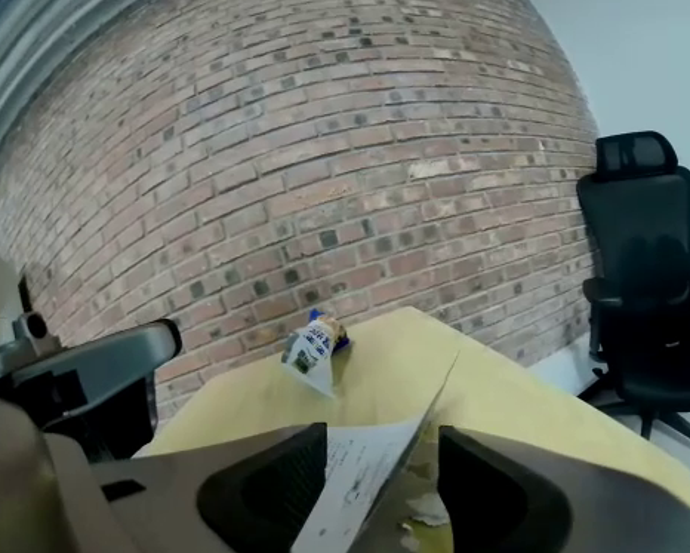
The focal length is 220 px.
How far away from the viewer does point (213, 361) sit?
58.3 cm

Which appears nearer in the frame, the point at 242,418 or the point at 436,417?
the point at 436,417

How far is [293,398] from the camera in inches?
12.09

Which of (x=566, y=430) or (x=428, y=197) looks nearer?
(x=566, y=430)

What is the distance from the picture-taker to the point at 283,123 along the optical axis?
0.56 meters

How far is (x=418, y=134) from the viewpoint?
1.873 ft

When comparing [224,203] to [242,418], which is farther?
[224,203]

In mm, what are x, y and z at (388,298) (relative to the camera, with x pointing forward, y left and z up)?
(591, -117, -59)

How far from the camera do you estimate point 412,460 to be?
0.14 meters

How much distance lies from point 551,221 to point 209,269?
42.96 inches

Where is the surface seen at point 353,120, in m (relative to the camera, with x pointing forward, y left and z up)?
(0.564, -0.009, 0.421)

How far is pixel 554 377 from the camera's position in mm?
599

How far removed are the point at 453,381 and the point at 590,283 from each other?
679 mm

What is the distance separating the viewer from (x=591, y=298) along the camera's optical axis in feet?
1.25

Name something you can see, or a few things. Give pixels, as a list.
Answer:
- paper (354, 484)

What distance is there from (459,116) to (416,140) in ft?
0.59

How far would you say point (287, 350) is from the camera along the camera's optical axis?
284 mm

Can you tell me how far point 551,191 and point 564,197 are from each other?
0.267 ft
